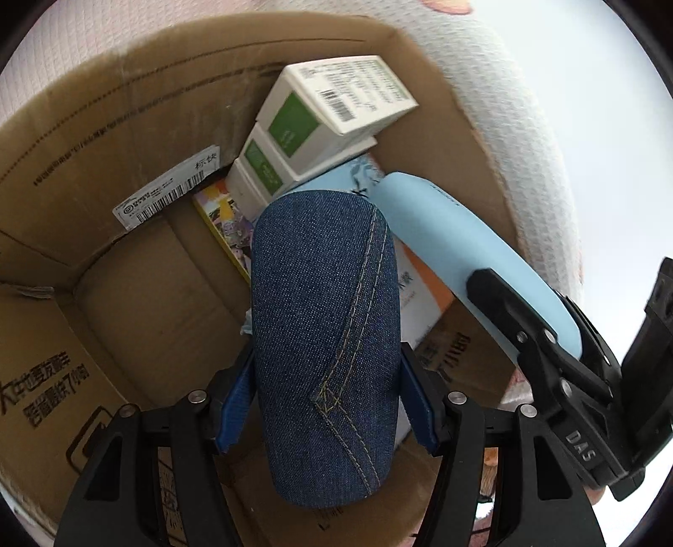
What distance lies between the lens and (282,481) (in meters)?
0.092

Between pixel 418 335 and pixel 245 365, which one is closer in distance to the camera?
pixel 245 365

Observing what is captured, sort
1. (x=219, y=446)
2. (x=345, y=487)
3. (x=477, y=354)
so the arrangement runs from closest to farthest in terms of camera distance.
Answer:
(x=219, y=446)
(x=345, y=487)
(x=477, y=354)

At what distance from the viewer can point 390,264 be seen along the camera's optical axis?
0.109 metres

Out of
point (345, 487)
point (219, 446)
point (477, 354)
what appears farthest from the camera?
point (477, 354)

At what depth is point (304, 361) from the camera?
95 mm

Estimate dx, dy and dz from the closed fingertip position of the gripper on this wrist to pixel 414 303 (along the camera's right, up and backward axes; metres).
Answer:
(0.064, 0.018, -0.062)

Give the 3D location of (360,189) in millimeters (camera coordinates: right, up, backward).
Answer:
(20, 64, -174)

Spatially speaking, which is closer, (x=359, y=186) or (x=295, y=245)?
(x=295, y=245)

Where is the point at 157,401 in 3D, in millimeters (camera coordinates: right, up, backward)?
(-163, -113, -184)

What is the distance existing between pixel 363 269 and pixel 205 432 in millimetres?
82

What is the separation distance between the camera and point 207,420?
0.222 feet

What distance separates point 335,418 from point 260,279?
6.3 centimetres

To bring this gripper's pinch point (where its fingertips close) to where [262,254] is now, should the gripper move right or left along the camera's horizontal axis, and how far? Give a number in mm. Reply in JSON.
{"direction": "left", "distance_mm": 28}

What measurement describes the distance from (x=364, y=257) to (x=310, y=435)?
0.076 meters

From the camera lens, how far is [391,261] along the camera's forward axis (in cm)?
11.0

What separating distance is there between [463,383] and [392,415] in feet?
0.290

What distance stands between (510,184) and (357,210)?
153mm

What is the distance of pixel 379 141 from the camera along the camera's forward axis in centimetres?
17.6

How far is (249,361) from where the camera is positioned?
0.102 m

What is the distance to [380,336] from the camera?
10.2cm

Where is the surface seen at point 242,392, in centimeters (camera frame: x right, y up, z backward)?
(-3.4, -4.3, -8.9)

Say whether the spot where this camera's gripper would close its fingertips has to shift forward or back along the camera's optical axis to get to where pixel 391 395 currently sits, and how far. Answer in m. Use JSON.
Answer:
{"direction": "back", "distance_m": 0.028}

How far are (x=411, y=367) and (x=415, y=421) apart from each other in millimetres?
24

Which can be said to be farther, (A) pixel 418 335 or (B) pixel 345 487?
(A) pixel 418 335

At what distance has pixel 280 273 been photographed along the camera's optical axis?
0.329 feet

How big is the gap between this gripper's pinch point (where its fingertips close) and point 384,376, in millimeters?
37
